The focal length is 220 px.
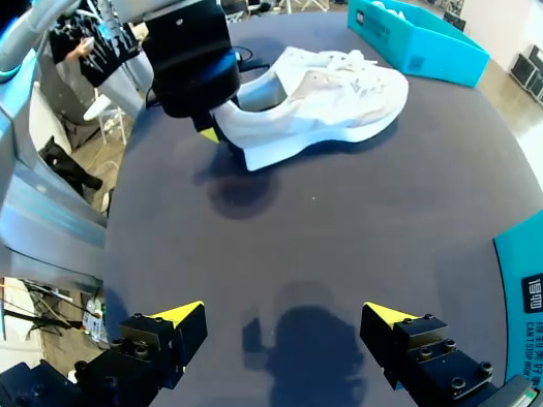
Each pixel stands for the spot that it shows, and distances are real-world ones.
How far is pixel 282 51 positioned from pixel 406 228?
1.682ft

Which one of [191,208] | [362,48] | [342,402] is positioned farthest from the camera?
[362,48]

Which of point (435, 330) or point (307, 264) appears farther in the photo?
point (307, 264)

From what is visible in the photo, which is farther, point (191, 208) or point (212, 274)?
point (191, 208)

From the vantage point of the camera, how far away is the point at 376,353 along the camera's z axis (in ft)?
0.250

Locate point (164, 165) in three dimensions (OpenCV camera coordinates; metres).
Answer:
(-0.187, -0.070, 0.347)

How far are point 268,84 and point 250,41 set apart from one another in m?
0.430

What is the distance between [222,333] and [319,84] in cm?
32.1

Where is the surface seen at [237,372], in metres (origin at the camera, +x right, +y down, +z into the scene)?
(-0.044, 0.197, 0.197)

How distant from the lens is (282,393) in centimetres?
17.9

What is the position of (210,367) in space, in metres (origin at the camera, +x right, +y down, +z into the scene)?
(-0.079, 0.197, 0.203)

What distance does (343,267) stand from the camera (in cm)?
23.5

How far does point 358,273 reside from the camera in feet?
0.750

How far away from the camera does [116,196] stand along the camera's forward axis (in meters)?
0.343

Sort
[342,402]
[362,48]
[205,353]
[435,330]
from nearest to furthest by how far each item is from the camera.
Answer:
[435,330], [342,402], [205,353], [362,48]

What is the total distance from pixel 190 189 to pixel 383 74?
35.2 centimetres

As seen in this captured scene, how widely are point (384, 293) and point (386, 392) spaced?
0.427 feet

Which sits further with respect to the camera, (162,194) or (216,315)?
(162,194)

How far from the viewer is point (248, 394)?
18.3 centimetres

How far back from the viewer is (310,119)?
0.244m

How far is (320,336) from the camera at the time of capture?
0.205 m

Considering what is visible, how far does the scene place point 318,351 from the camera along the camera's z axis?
0.197 meters

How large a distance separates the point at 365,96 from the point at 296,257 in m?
0.237
